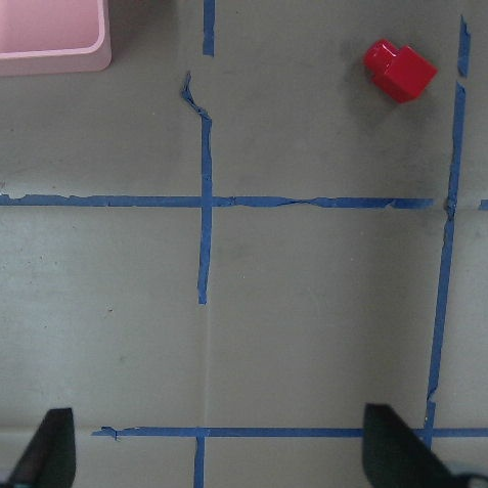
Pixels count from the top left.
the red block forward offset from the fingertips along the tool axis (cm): 27.1
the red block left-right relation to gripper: right
